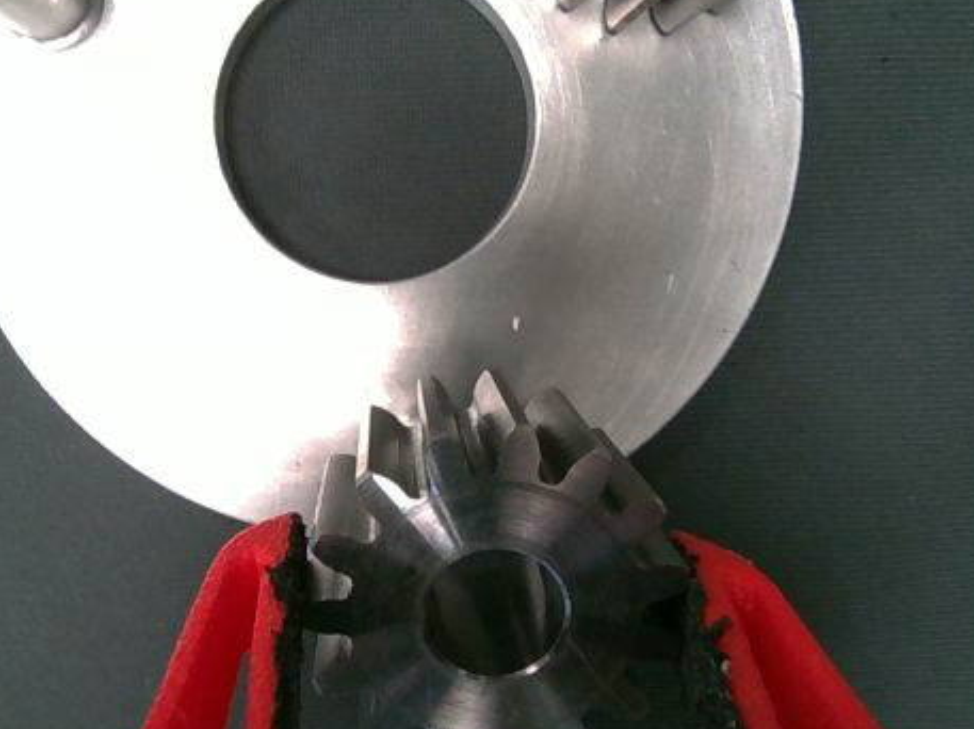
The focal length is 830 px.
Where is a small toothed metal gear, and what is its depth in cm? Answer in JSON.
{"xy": [506, 557], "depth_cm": 9.0}
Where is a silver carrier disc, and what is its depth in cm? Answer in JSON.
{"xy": [222, 365], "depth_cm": 13.1}
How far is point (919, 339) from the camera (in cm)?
14.2
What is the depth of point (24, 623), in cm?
14.4
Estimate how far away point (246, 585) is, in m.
0.09
